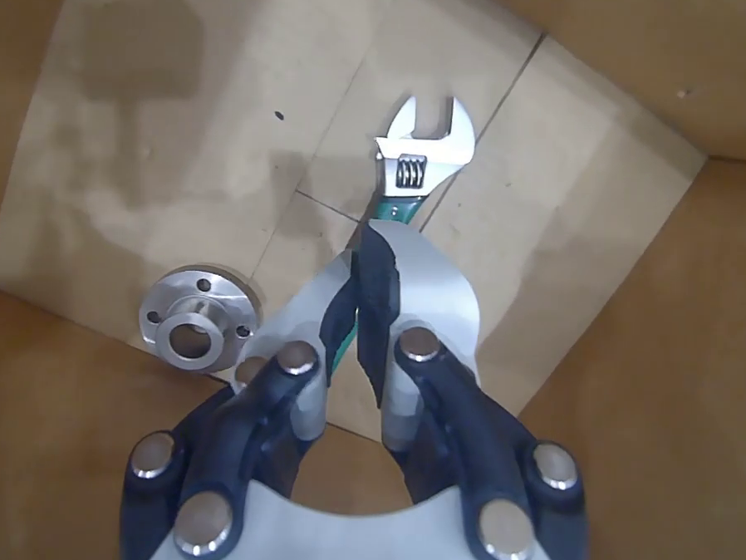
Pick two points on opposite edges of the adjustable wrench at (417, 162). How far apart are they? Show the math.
Real span: about 3.4 cm
Edges: (387, 132), (440, 185)
Span in pixels = sqrt((440 - 387)^2 + (185 - 132)^2) = 75 px
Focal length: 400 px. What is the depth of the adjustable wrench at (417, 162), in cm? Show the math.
Distance from the camera = focal length * real span / span in pixels = 400 * 3.4 / 75 = 18.1 cm
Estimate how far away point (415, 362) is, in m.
0.084
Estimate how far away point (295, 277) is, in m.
0.203
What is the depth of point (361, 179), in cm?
18.9
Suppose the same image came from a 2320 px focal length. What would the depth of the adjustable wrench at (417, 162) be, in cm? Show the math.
Distance from the camera = focal length * real span / span in pixels = 2320 * 3.4 / 75 = 105.2 cm
